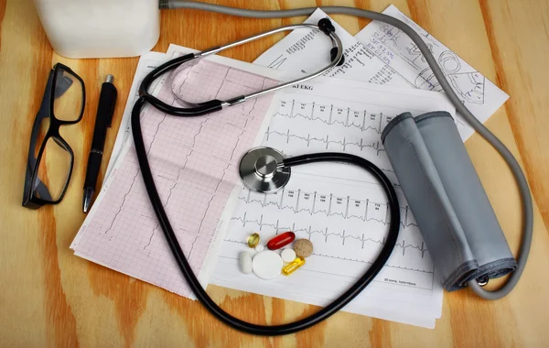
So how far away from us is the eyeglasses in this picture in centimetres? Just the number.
78.6

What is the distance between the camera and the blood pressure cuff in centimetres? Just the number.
73.0

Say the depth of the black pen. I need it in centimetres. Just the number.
78.4

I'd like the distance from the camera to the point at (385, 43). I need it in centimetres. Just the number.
87.0

